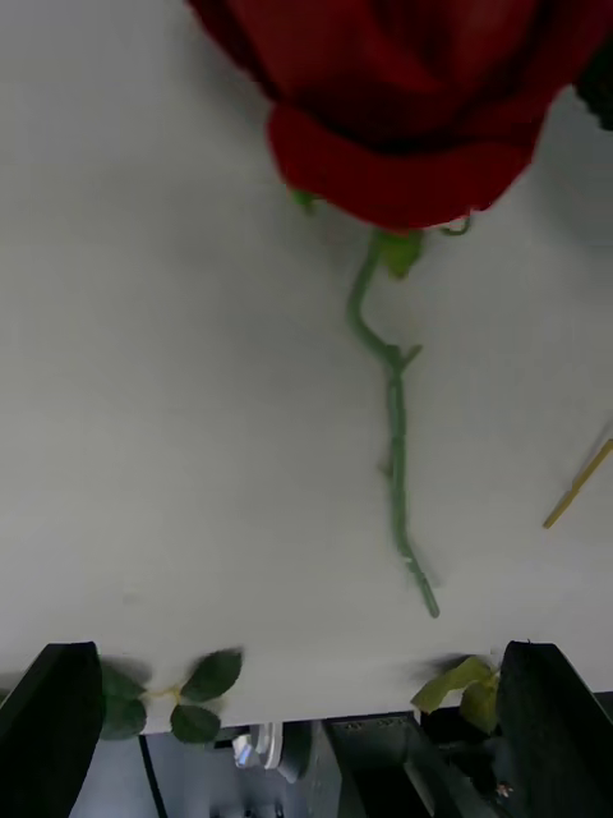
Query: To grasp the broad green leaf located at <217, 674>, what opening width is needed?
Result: Approximately 0.9 in.
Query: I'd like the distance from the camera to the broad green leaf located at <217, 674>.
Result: Approximately 11.2 in.
